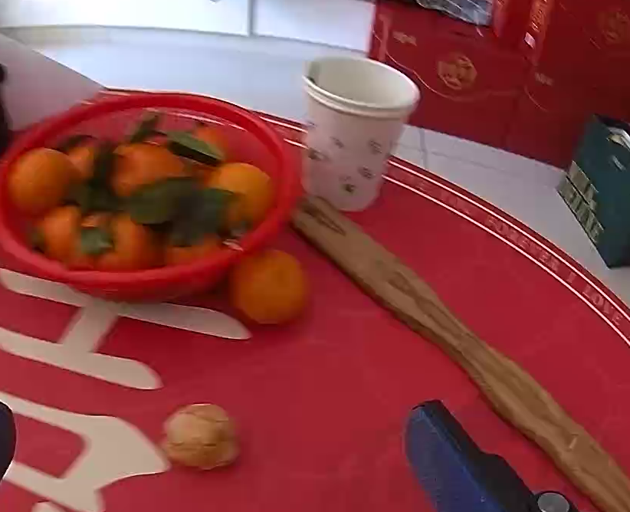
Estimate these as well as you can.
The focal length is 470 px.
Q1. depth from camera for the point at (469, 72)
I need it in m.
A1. 1.156 m

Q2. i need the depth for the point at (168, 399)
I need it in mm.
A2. 203 mm

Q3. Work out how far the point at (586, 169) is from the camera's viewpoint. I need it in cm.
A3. 107.2 cm

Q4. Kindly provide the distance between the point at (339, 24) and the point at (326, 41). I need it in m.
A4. 0.076 m

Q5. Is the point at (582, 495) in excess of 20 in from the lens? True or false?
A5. false

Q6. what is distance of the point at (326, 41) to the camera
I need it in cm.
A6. 142.0 cm

